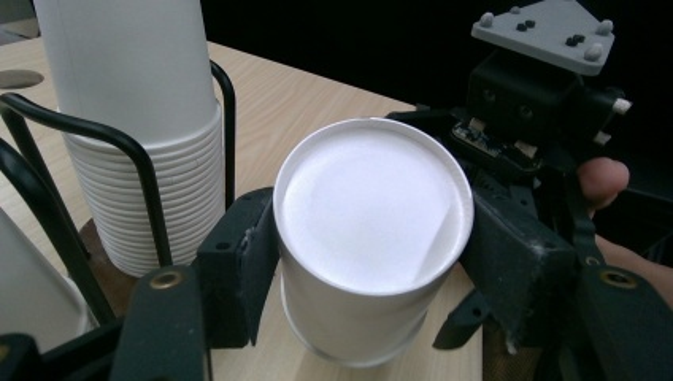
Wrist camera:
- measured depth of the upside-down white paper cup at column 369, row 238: 8.7 centimetres.
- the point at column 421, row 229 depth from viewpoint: 8.8 centimetres.
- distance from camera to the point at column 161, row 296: 6.2 centimetres.
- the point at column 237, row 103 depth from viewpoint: 41.7 centimetres.
